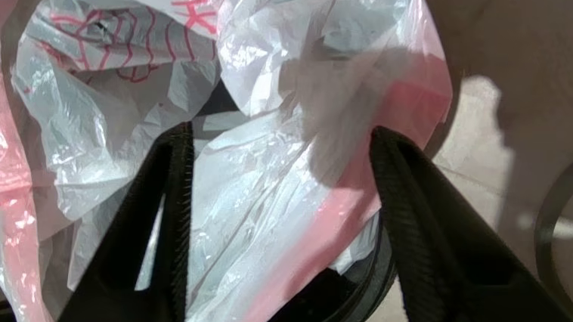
camera proximity the spot at <26, 15> vs the spot at <234, 17>: The spot at <234, 17>.
camera-to-spot at <564, 0> distance: 15.7 inches.
farther from lens, the spot at <96, 52> or the spot at <523, 72>: The spot at <523, 72>.
the spot at <521, 184> distance from lens: 18.1 inches.
distance from camera to the spot at <41, 218>: 11.3 inches.
3D distance between the spot at <96, 52> and the spot at <26, 15>: 1.8 inches.
